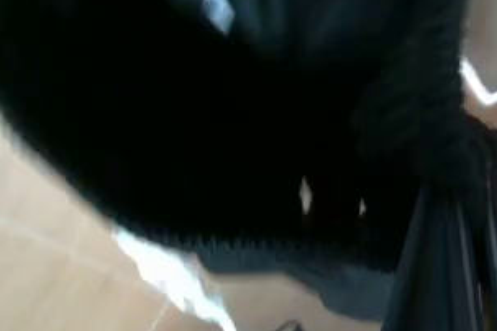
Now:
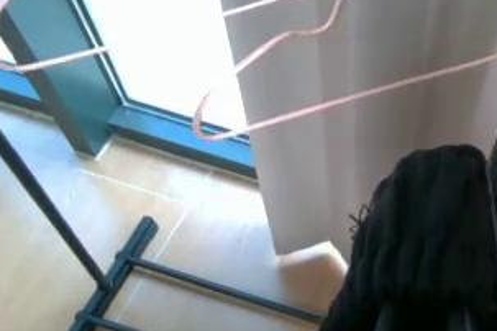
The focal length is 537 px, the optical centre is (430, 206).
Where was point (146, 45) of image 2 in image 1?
out of view
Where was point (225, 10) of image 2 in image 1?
out of view
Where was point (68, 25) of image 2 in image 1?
out of view
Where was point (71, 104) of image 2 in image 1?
out of view
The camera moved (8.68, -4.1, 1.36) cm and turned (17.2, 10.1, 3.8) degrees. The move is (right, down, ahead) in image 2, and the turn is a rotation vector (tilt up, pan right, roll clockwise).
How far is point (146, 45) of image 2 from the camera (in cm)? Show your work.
Same point in image 1: out of view, so can't triangulate
Depth: about 130.0 cm
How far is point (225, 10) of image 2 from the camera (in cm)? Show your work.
Same point in image 1: out of view, so can't triangulate
Depth: about 74.4 cm
